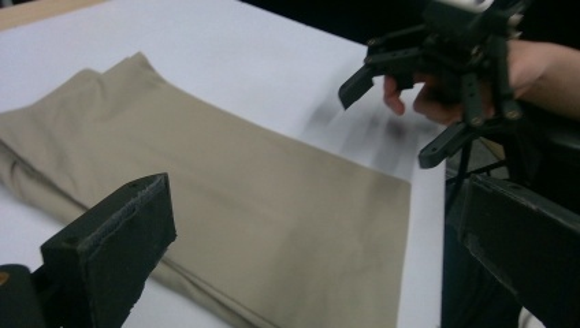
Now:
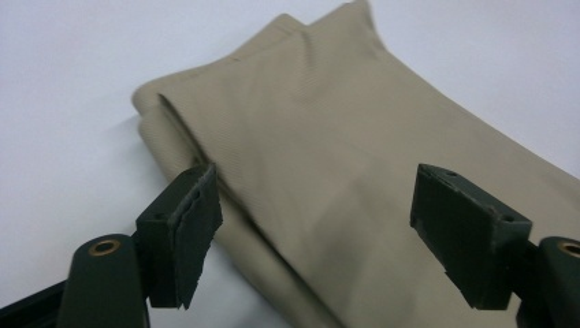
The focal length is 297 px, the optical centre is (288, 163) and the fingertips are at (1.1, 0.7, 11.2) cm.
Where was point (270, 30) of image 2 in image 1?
[73, 80]
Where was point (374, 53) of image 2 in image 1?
[156, 84]
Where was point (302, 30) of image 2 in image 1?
[97, 77]
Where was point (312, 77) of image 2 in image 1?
[107, 105]
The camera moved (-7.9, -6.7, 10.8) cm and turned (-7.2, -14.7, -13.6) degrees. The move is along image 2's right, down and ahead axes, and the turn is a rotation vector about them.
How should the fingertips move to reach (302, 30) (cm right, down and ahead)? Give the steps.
In image 1: (97, 77)
Lens distortion: small
With the camera's turn undone = (97, 77) rotated by (7.2, 14.7, 13.6) degrees = (211, 15)
Disparity in x = 211 - 302 = -91 px
Pixels from centre = 211 - 288 = -77 px
Depth = (focal length * move right - pixels from centre * move ahead) / disparity = (297 * (-7.9) - (-77) * 10.8) / (-91) = (-2346.3 - (-831.6)) / (-91) = -1514.7 / (-91) = 16.6 cm
Right of the camera = (x - centre x) * depth / focal length = (302 - 288) * 16.6 / 297 = 0.8 cm
Down from the camera = (y - centre y) * depth / focal length = (30 - 163) * 16.6 / 297 = -7.4 cm
From the fingertips = (right, down, depth) - fingertips = (0.8, -7.4, 16.6) - (1.1, 0.7, 11.2) = (-0.3, -8.1, 5.4) cm
Between the fingers? no
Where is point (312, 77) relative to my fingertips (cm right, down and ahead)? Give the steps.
In image 1: (107, 105)
Lens distortion: small
With the camera's turn undone = (107, 105) rotated by (7.2, 14.7, 13.6) degrees = (215, 43)
Disparity in x = 215 - 312 = -97 px
Pixels from centre = 215 - 288 = -73 px
Depth = (focal length * move right - pixels from centre * move ahead) / disparity = (297 * (-7.9) - (-73) * 10.8) / (-97) = (-2346.3 - (-788.4)) / (-97) = -1557.9 / (-97) = 16.1 cm
Right of the camera = (x - centre x) * depth / focal length = (312 - 288) * 16.1 / 297 = 1.3 cm
Down from the camera = (y - centre y) * depth / focal length = (77 - 163) * 16.1 / 297 = -4.7 cm
From the fingertips = (right, down, depth) - fingertips = (1.3, -4.7, 16.1) - (1.1, 0.7, 11.2) = (0.2, -5.4, 4.9) cm
Between the fingers? no
